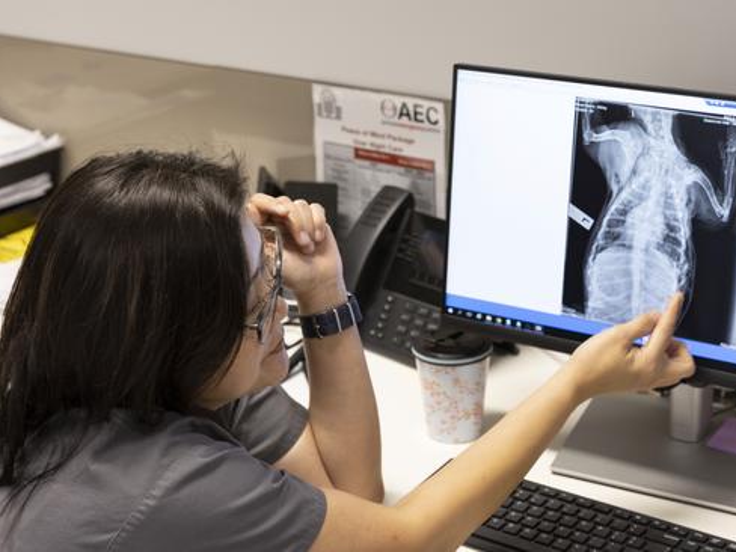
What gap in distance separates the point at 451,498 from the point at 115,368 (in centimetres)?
34

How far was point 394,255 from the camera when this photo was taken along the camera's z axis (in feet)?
5.98

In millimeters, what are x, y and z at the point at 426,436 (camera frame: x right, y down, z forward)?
(71, 197, 1607)

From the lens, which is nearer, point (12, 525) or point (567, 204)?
point (12, 525)

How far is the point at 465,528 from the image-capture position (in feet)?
4.02

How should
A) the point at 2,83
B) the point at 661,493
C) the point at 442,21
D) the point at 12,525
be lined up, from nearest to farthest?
the point at 12,525 → the point at 661,493 → the point at 442,21 → the point at 2,83

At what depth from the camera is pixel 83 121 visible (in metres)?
2.25

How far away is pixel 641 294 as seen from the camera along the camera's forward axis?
1.45m

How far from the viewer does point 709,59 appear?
1.60 m

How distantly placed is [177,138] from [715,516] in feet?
3.67

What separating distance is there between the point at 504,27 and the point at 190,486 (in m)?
0.90

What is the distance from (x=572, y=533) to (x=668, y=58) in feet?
2.07

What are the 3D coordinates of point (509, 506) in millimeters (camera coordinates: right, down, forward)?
(151, 247, 1404)

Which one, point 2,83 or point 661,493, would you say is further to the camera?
point 2,83

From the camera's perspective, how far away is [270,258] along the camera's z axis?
1.24 metres

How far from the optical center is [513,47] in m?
1.75

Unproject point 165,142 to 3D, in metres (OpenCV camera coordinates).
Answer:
(-0.33, -0.22, 2.17)

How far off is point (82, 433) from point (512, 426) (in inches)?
16.1

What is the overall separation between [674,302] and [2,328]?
70 cm

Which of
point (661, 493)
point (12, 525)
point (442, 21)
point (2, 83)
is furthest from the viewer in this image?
point (2, 83)

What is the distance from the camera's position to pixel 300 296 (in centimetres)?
146

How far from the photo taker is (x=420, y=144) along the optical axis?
1.86 m

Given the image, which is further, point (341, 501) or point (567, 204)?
point (567, 204)
